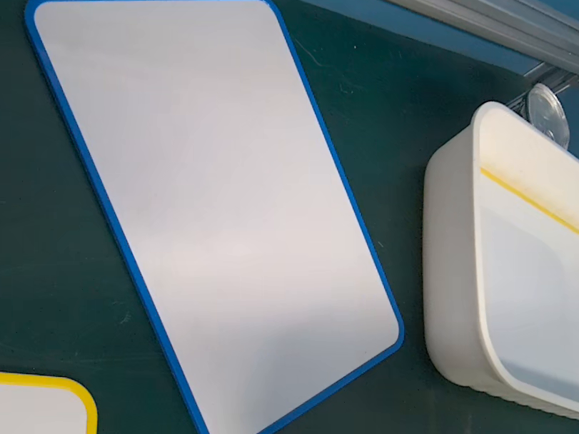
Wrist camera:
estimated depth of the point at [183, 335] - 29.2 cm
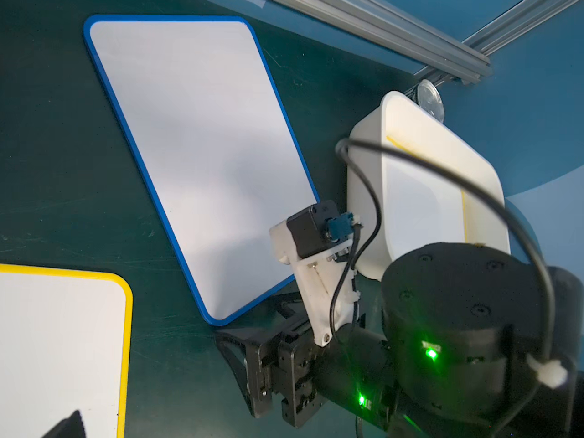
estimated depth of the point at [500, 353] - 14.3 cm
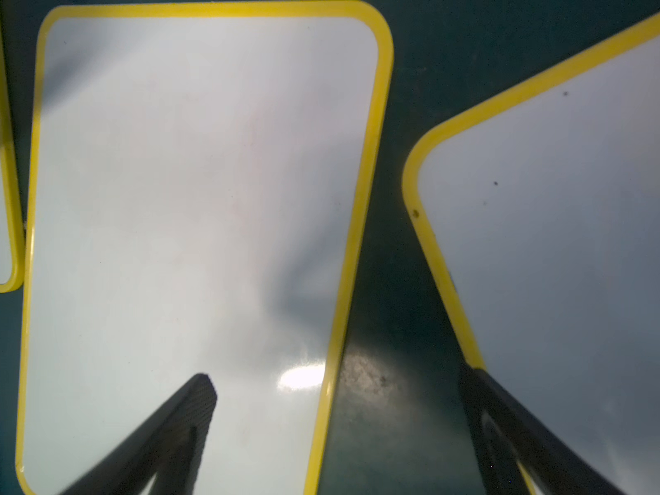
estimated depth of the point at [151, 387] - 16.0 cm
